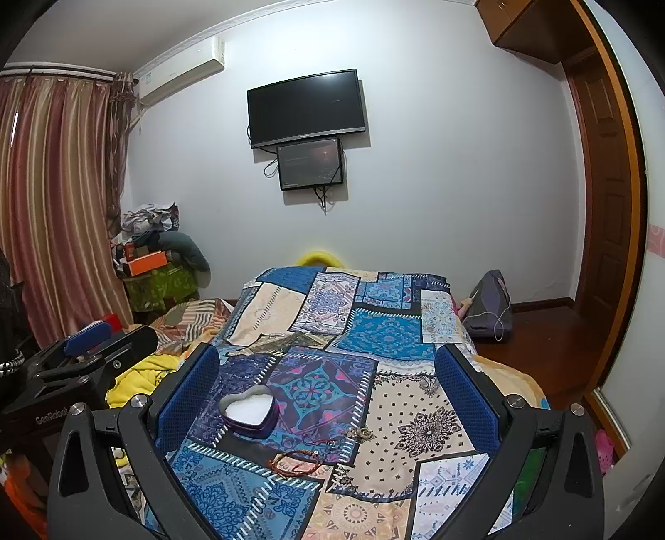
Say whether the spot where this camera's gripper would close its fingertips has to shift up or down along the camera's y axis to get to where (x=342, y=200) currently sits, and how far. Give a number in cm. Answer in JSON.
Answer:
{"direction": "up", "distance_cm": 50.4}

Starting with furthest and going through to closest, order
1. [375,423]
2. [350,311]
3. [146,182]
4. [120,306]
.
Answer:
1. [146,182]
2. [120,306]
3. [350,311]
4. [375,423]

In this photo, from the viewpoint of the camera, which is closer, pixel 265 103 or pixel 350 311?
pixel 350 311

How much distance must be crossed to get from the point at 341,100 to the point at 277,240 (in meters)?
1.009

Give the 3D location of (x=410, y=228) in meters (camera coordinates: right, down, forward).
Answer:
(0.538, -0.291, 1.533)

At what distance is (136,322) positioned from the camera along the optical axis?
1.634m

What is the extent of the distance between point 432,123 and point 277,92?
3.259 ft

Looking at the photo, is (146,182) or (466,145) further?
(146,182)

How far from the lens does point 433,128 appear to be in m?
1.295

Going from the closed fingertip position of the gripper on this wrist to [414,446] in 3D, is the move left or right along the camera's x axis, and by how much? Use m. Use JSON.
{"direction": "right", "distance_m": 0.131}

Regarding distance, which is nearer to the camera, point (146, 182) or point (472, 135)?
point (472, 135)

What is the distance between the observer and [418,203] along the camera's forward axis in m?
1.472

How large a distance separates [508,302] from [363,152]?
4.301ft

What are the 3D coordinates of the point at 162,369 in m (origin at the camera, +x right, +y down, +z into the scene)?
(-0.452, 0.266, 0.582)

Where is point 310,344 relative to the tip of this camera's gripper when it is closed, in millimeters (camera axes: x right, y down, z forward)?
(-33, 128, 465)

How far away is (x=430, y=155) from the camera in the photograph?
4.454 ft

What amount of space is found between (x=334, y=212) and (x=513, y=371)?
1.364 metres

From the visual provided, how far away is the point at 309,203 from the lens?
1597 millimetres

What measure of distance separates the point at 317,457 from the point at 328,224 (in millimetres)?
1442

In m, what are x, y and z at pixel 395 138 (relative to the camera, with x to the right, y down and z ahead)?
(0.432, -0.833, 1.366)

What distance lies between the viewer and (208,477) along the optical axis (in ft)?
0.831

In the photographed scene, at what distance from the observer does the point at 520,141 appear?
1.174 meters

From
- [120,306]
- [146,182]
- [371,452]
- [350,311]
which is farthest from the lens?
[146,182]

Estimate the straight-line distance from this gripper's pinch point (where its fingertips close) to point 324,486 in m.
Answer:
0.269

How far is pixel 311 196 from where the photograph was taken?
62.19 inches

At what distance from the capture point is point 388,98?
4.216 ft

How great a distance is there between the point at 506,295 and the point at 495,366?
3.897 ft
